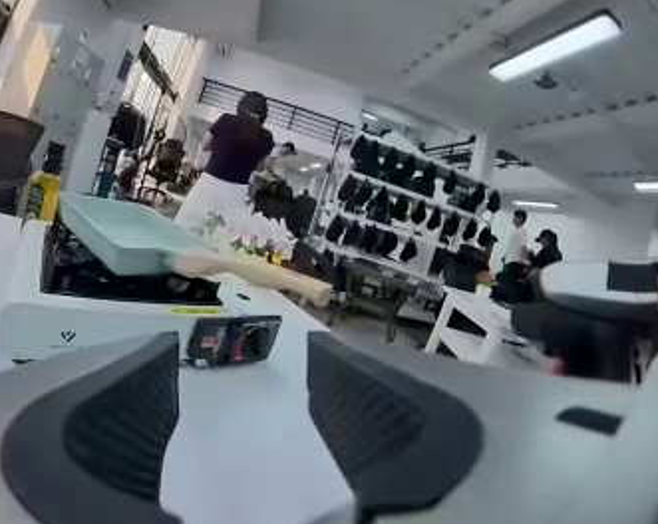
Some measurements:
For this photo, is the surface at <173, 58> or the surface at <74, 145> closer to the camera? Tell me briefly. Should be the surface at <74, 145>.
So how far away from us is the surface at <110, 185> in this picture? Tell me briefly. Roughly 335 centimeters from the viewpoint.
For my depth test, please say which of the surface at <68, 177> and the surface at <66, 80> is the farther object. Tell me briefly. The surface at <68, 177>, by depth.
In this picture, how far from the camera is the surface at <448, 52>? Tell me briefly. Estimated at 257 centimeters.
Find the distance between the surface at <434, 257> and the camera. Tell me briefly. About 356 centimeters.
I'm wondering how far the surface at <434, 257> is from the surface at <448, 52>. Tell me briefly. roughly 220 centimeters
What distance is there between the surface at <68, 177> and the surface at <66, 80>? Tell me briefly. They're about 109 centimeters apart.
